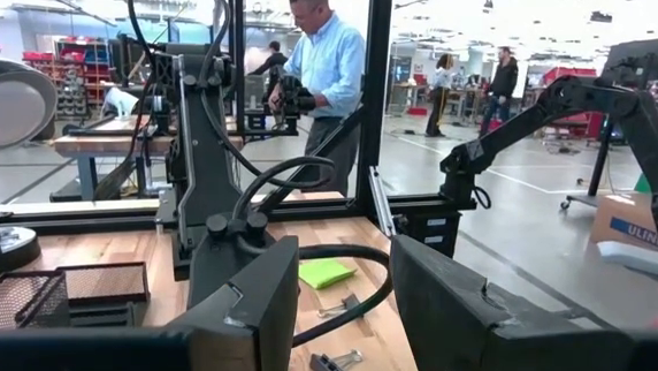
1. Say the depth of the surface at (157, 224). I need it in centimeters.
Somewhere near 69.7 cm.
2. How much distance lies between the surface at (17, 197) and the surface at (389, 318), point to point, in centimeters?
roughly 374.2 cm
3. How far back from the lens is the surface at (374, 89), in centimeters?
I'd say 76.3 cm.
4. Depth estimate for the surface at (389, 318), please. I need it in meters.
About 0.480 m from the camera.
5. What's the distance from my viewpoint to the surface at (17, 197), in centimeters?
The camera is 304.7 cm from the surface at (17, 197).
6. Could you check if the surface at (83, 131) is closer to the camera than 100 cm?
no
